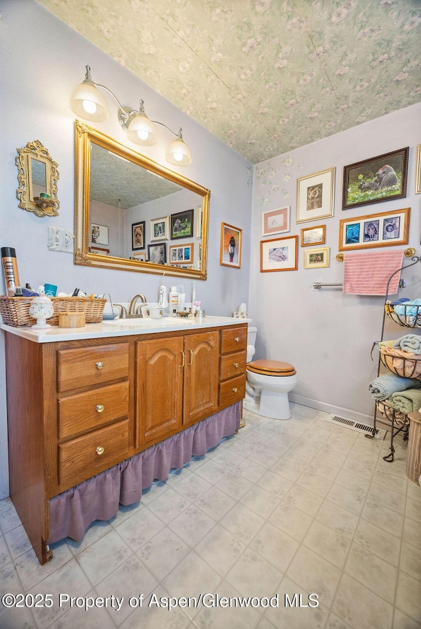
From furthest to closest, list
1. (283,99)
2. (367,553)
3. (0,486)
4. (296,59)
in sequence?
(283,99) > (296,59) > (0,486) > (367,553)

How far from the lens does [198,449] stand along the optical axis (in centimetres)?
156

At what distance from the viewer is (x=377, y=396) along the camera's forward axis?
5.05ft

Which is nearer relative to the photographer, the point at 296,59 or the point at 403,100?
the point at 296,59

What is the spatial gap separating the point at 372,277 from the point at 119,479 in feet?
7.09

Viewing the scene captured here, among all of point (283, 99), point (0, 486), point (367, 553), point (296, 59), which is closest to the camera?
point (367, 553)

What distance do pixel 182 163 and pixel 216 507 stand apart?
2.14 meters

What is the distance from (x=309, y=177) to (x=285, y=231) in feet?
1.64

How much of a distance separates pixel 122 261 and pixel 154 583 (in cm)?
154

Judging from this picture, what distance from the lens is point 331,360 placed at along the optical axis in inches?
88.5

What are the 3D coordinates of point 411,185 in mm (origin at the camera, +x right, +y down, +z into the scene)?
(1487, -952, 1831)

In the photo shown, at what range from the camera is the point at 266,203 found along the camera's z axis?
2594 mm

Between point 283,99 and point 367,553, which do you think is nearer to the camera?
point 367,553

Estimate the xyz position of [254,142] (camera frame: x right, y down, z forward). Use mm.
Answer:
(406, -1574, 2264)

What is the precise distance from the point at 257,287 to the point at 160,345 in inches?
67.9

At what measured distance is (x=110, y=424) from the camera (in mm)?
1072

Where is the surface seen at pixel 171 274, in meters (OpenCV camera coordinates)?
(-0.30, -0.32, 1.93)

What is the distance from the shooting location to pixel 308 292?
7.75 feet

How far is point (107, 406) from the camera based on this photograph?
1.05 metres

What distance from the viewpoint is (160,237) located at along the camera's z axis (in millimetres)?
1847

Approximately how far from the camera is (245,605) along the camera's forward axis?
0.82 meters

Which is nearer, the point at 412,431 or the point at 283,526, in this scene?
the point at 283,526

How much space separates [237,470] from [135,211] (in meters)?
1.78
